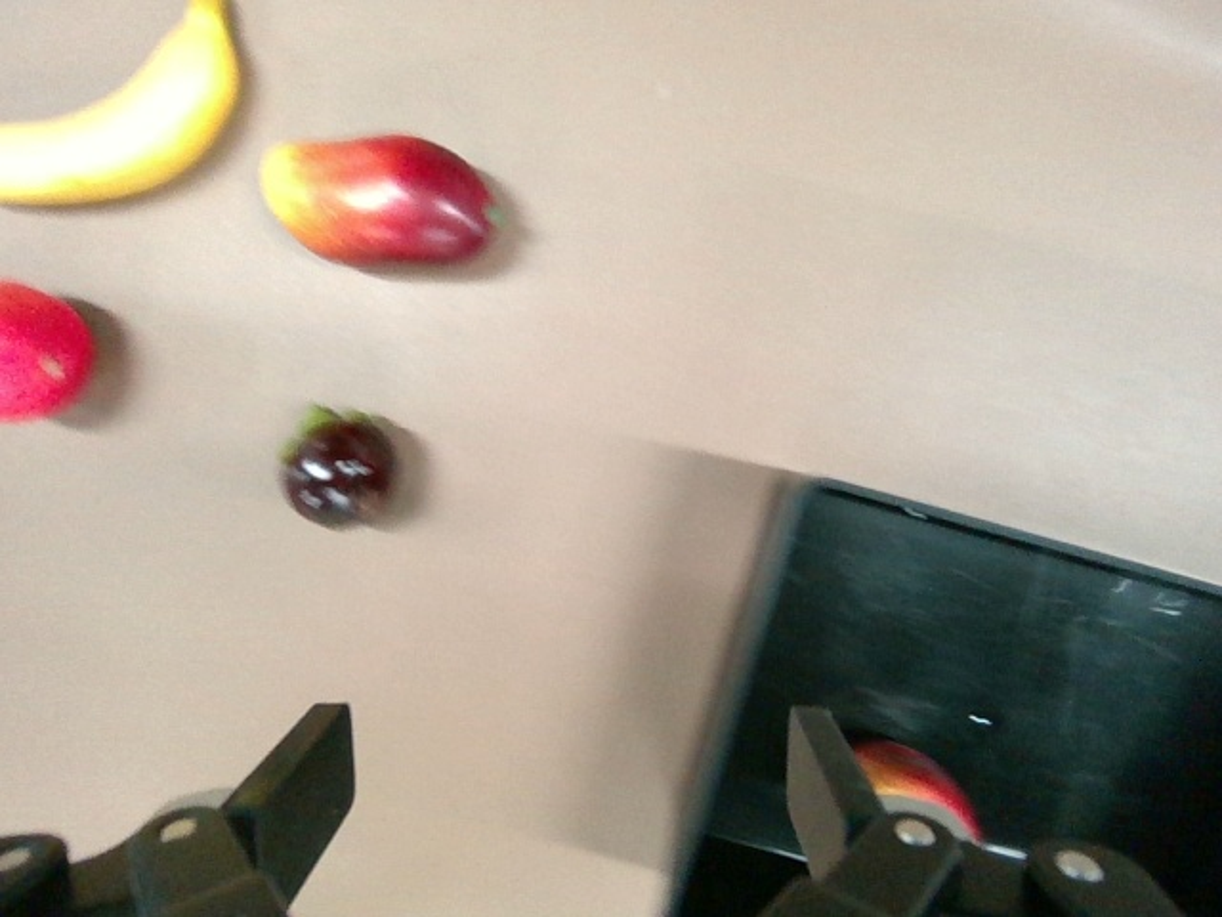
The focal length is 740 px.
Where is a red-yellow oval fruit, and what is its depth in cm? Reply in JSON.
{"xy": [379, 195], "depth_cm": 35.4}
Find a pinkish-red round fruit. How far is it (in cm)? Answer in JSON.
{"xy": [37, 352], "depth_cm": 38.4}
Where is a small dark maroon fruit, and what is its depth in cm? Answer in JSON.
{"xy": [338, 469], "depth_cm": 38.0}
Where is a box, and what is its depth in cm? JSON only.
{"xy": [1033, 631], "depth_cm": 41.1}
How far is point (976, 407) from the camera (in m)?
0.401
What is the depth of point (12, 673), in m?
0.466
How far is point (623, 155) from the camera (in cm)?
39.8
